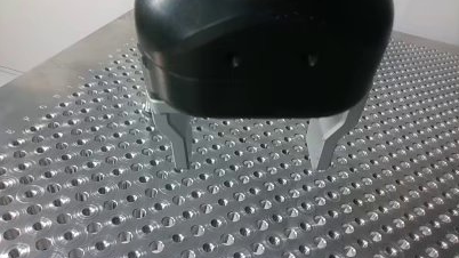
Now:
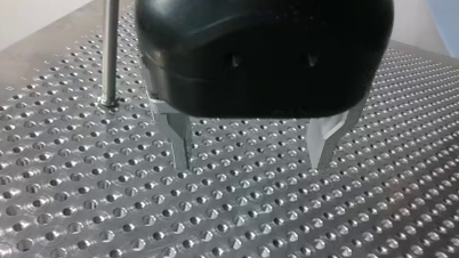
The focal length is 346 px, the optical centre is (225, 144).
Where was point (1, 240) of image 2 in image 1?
[53, 248]
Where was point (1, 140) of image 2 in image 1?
[50, 148]
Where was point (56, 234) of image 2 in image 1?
[106, 244]
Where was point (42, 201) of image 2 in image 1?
[92, 209]
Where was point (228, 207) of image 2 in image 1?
[278, 217]
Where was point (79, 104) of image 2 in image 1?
[124, 111]
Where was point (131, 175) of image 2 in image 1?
[178, 183]
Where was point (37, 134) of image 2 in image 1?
[84, 141]
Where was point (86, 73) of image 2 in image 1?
[129, 81]
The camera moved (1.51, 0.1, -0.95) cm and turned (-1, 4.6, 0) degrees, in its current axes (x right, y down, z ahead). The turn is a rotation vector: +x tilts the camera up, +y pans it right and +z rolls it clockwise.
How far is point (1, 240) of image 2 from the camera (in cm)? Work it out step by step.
Same point in image 1: (53, 248)
Lens distortion: small
Without the rotation = (53, 248) rotated by (1, -4.6, 0) degrees = (18, 246)
Disparity in x = 18 - 1 = 17 px
Pixels from centre = 18 - 225 = -207 px
Depth = (focal length * move right - pixels from centre * move ahead) / disparity = (346 * 1.51 - (-207) * (-0.95)) / 17 = (522.46 - 196.65) / 17 = 325.81 / 17 = 19.2 cm
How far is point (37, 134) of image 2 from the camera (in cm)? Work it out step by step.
Same point in image 1: (84, 141)
Lens distortion: small
Without the rotation = (84, 141) rotated by (1, -4.6, 0) degrees = (50, 135)
Disparity in x = 50 - 37 = 13 px
Pixels from centre = 50 - 225 = -175 px
Depth = (focal length * move right - pixels from centre * move ahead) / disparity = (346 * 1.51 - (-175) * (-0.95)) / 13 = (522.46 - 166.25) / 13 = 356.21 / 13 = 27.4 cm
